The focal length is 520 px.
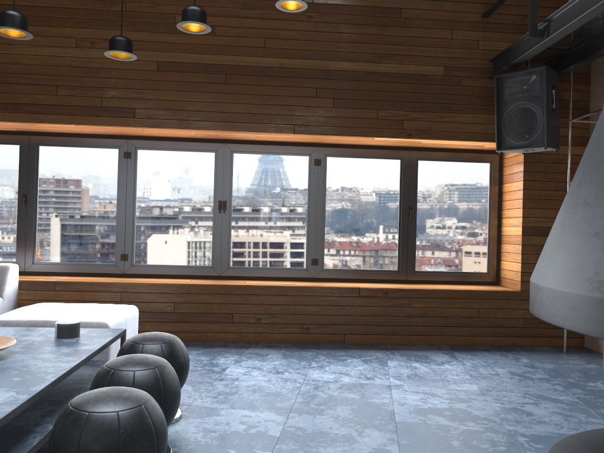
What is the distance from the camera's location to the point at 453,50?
16.5ft

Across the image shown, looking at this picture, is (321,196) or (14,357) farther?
(321,196)

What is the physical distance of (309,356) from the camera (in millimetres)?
4380

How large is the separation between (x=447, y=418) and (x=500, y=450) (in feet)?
1.47

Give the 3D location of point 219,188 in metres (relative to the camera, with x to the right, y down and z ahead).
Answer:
(-0.84, -0.38, 5.31)

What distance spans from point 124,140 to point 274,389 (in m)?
3.08

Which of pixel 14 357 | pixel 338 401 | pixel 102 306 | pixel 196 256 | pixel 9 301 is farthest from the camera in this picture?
pixel 196 256

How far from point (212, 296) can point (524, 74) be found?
3.40 meters

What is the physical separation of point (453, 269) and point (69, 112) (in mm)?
4067

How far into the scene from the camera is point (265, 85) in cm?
490

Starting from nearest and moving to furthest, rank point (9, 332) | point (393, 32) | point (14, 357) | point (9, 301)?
point (14, 357), point (9, 332), point (9, 301), point (393, 32)

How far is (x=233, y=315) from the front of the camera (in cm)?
486

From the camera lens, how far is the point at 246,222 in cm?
534

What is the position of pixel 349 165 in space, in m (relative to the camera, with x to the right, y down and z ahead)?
(0.49, -0.62, 5.42)

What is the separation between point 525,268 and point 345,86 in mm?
2457

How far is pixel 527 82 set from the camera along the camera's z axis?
14.7 ft

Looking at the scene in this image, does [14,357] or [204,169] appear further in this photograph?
[204,169]

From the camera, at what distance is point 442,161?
5.49 meters

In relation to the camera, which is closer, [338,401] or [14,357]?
[14,357]

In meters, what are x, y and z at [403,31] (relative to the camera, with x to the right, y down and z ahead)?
(0.97, -1.85, 4.99)

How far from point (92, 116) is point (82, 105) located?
133mm

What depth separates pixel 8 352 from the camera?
8.23 feet

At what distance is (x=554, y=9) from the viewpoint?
16.7 ft
